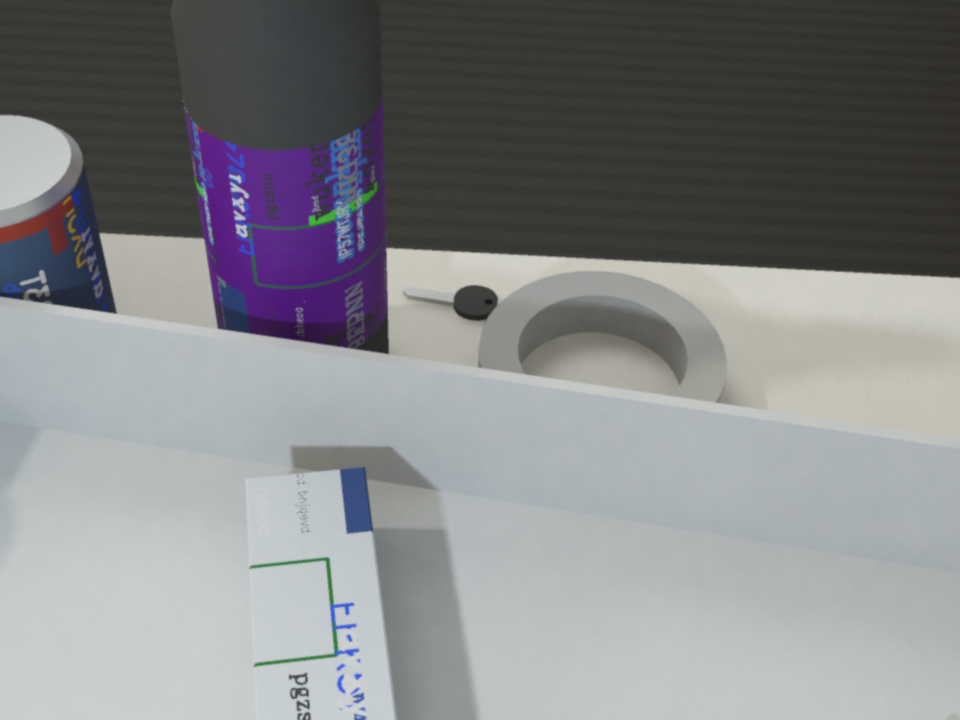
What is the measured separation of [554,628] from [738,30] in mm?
2107

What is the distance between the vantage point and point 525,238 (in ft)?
6.66

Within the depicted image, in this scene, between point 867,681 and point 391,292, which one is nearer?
point 867,681

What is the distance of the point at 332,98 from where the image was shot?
487mm

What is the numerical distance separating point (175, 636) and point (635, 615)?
178mm

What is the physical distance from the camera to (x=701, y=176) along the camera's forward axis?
215.1 cm

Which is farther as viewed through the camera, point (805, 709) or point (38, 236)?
point (38, 236)

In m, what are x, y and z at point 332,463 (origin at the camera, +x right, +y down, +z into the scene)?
(-0.062, 0.044, 0.573)

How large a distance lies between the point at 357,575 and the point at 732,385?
0.720 ft

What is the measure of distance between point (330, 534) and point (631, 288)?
206 millimetres

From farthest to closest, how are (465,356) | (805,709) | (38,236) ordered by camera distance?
(465,356)
(38,236)
(805,709)

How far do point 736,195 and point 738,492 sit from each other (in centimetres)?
163.6

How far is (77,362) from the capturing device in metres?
0.56

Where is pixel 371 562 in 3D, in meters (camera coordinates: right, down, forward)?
(-0.040, 0.074, 0.498)

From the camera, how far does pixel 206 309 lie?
25.69 inches

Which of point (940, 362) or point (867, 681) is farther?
point (940, 362)

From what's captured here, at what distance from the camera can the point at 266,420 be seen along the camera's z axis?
0.56 meters

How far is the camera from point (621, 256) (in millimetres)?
2008

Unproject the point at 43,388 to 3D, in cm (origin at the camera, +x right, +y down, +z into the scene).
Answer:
(-18.4, 1.2, 57.3)

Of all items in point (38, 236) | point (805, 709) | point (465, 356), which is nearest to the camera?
point (805, 709)

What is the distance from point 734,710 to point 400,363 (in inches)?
7.12

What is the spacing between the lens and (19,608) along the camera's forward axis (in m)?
0.53

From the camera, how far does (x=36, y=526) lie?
21.81 inches
